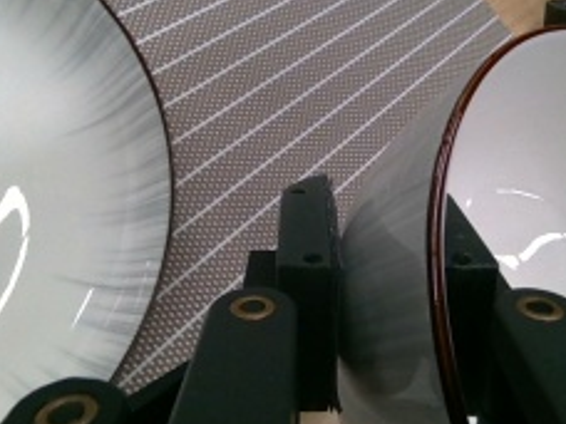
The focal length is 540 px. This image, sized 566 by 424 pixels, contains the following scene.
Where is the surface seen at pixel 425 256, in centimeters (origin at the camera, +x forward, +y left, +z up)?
(7.3, -2.0, -0.6)

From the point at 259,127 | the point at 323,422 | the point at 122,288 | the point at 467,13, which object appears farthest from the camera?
the point at 467,13

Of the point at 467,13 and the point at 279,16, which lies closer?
the point at 279,16

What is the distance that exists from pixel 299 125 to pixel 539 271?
10.4 centimetres

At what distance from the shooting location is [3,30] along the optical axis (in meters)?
0.17

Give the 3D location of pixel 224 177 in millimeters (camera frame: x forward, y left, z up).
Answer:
(195, 21, 13)

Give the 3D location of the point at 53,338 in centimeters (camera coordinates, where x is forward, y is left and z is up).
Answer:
(15.1, 6.2, -3.4)

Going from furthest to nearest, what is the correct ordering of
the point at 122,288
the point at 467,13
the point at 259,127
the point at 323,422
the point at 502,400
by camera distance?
the point at 467,13 → the point at 259,127 → the point at 323,422 → the point at 122,288 → the point at 502,400

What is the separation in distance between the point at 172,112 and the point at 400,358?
146mm

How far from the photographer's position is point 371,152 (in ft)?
0.73

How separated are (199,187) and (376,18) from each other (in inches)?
4.92

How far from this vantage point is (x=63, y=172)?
0.544ft

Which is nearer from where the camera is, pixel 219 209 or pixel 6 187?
pixel 6 187

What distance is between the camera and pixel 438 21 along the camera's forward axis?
26.5cm

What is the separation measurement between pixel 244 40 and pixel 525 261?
0.444ft

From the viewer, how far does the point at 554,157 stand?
0.16 m

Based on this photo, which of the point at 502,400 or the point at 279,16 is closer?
the point at 502,400

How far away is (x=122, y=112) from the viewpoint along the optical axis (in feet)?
0.54

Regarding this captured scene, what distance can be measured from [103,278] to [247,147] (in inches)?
2.92

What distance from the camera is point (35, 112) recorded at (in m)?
0.17

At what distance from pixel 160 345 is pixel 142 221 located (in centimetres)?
4.2

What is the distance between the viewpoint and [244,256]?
19.0 cm

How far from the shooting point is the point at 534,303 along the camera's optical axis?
71mm
